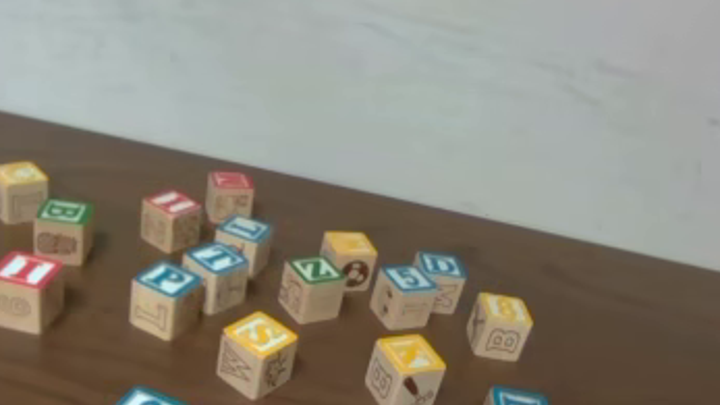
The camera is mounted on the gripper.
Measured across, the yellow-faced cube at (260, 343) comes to 0.046 m.
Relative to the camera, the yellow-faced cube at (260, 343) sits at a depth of 0.349 m.
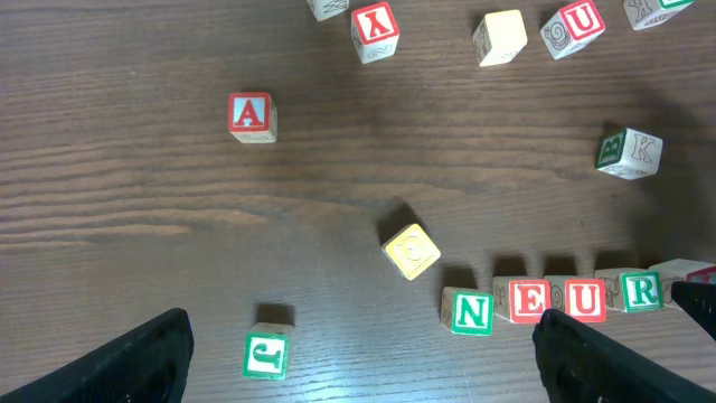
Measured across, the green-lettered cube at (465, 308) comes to 0.037 m.
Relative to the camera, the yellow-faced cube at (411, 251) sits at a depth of 0.260 m.
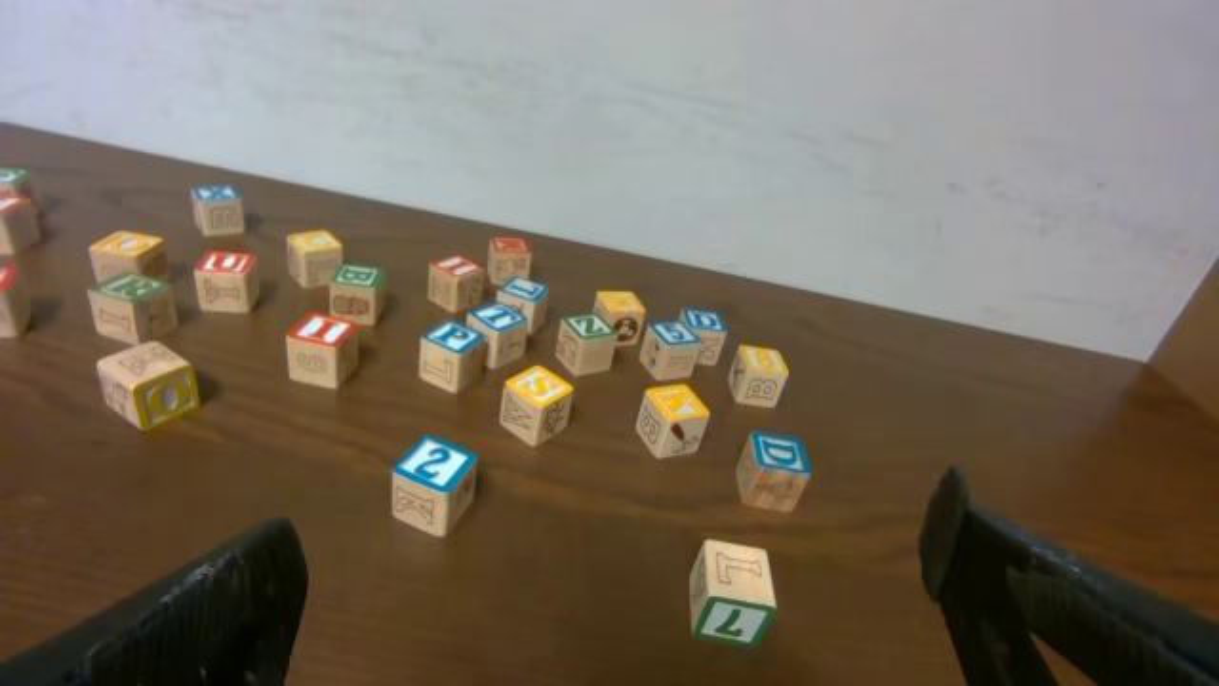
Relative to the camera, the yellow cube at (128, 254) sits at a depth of 0.387 m.
